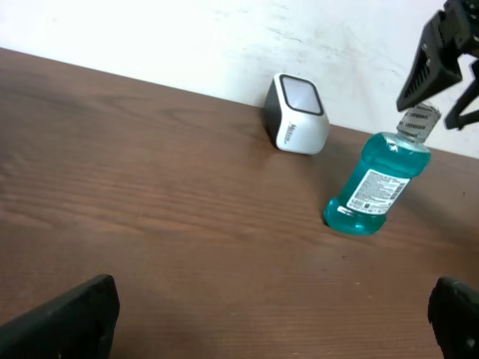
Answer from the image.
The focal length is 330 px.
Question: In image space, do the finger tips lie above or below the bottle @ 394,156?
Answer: Below

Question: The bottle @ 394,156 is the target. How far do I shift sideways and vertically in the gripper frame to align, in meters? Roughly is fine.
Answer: Right 0.13 m / down 0.05 m

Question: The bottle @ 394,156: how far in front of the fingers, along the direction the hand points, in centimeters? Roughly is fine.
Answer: Approx. 24 cm

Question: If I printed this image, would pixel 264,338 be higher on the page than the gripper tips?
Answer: No

